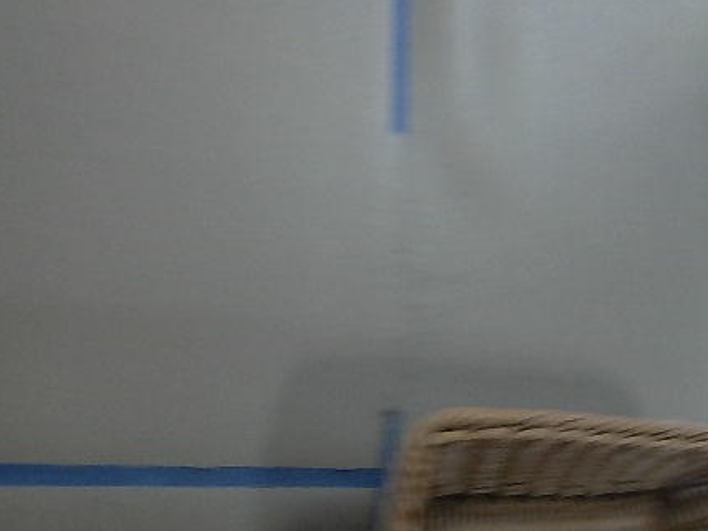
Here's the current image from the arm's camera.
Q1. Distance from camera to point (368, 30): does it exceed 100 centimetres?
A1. no

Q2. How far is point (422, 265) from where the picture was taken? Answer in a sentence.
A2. In this image, the depth of point (422, 265) is roughly 43.6 centimetres.

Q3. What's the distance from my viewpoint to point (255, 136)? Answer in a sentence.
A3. Point (255, 136) is at a depth of 42.8 centimetres.

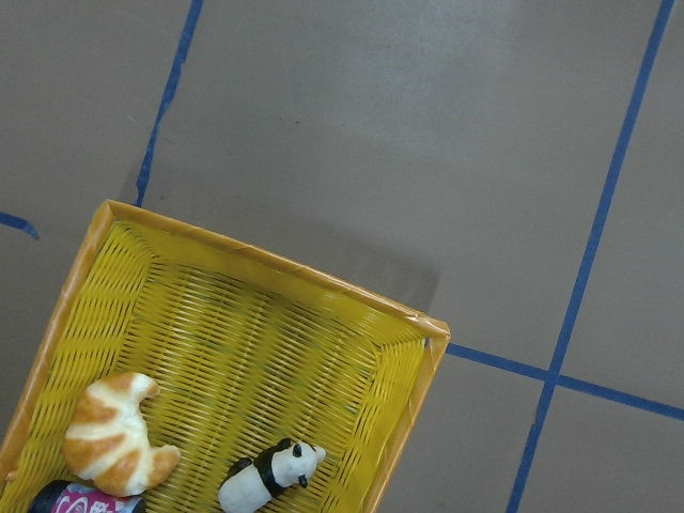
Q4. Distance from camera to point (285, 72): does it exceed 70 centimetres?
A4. no

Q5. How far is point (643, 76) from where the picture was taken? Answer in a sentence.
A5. In this image, the depth of point (643, 76) is roughly 44.1 centimetres.

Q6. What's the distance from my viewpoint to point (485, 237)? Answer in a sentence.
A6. Point (485, 237) is at a depth of 44.0 centimetres.

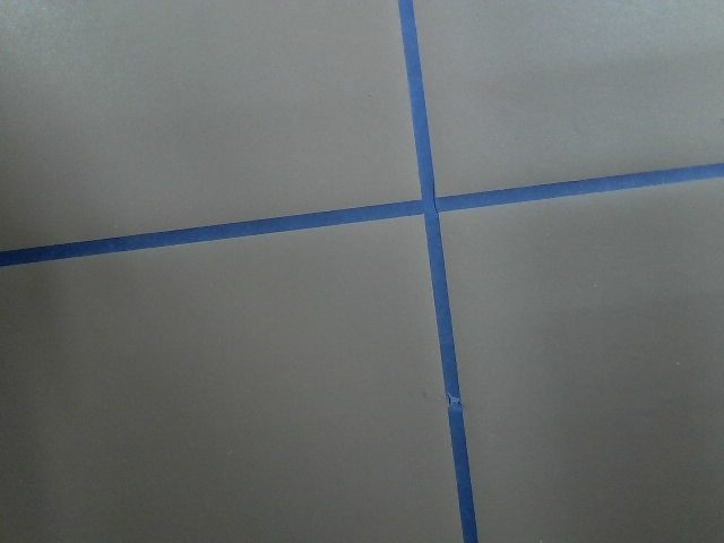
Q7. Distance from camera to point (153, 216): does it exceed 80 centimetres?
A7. no

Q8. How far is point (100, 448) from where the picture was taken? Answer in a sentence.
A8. In this image, the depth of point (100, 448) is roughly 35.8 centimetres.

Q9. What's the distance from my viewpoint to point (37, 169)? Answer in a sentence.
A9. Point (37, 169) is at a depth of 35.4 centimetres.

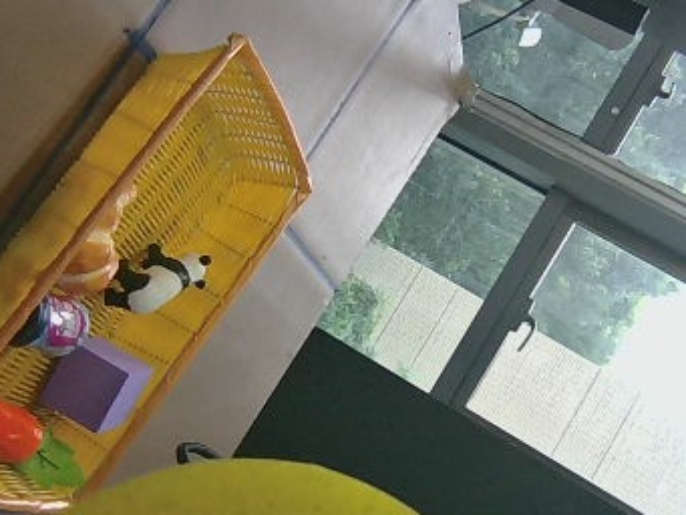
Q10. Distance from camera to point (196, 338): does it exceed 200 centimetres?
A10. no

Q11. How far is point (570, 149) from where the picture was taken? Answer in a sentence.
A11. In this image, the depth of point (570, 149) is roughly 148.1 centimetres.

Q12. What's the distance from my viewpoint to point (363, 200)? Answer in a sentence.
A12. Point (363, 200) is at a depth of 138.3 centimetres.

